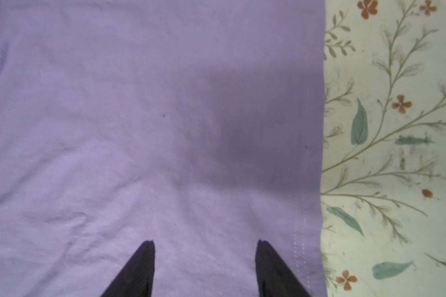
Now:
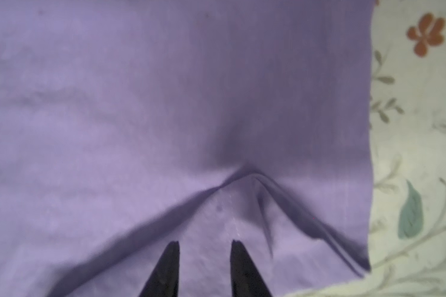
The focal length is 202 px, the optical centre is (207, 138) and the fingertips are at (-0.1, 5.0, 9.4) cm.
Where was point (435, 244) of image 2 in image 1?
[376, 151]
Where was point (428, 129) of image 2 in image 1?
[369, 64]
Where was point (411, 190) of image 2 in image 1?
[360, 106]
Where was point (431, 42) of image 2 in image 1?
[371, 12]
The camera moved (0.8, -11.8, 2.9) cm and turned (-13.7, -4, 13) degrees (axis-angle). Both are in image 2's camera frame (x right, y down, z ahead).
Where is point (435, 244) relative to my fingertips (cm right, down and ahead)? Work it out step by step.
In image 1: (376, 151)
Lens distortion: small
Without the rotation = (376, 151) rotated by (13.7, 4, -13) degrees = (401, 57)
Shift in y = 57 - 244 = -187 px
Pixels from centre = 57 - 138 = -81 px
Depth = (focal length × move down - pixels from centre × move ahead) / shift = (202 × (-11.8) - (-81) × 2.9) / (-187) = (-2383.6 - (-234.9)) / (-187) = -2148.7 / (-187) = 11.5 cm
Right of the camera ≈ 13.1 cm
Down from the camera ≈ 5.6 cm
From the fingertips = (right, down, depth) - fingertips = (13.1, 5.6, 11.5) - (-0.1, 5.0, 9.4) = (13.2, 0.6, 2.1) cm
Between the fingers? no
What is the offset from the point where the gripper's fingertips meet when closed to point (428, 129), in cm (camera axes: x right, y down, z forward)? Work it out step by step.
In image 1: (369, 64)
Lens distortion: small
Without the rotation = (369, 64) rotated by (13.7, 4, -13) degrees = (391, -52)
Shift in y = -52 - 129 = -181 px
Pixels from centre = -52 - 138 = -190 px
Depth = (focal length × move down - pixels from centre × move ahead) / shift = (202 × (-11.8) - (-190) × 2.9) / (-181) = (-2383.6 - (-551)) / (-181) = -1832.6 / (-181) = 10.1 cm
Right of the camera = (x - centre x) × depth / focal length = (428 - 207) × 10.1 / 202 = 11.0 cm
Down from the camera = (y - centre y) × depth / focal length = (129 - 138) × 10.1 / 202 = -0.4 cm
From the fingertips = (right, down, depth) - fingertips = (11.0, -0.4, 10.1) - (-0.1, 5.0, 9.4) = (11.1, -5.4, 0.7) cm
Between the fingers? no
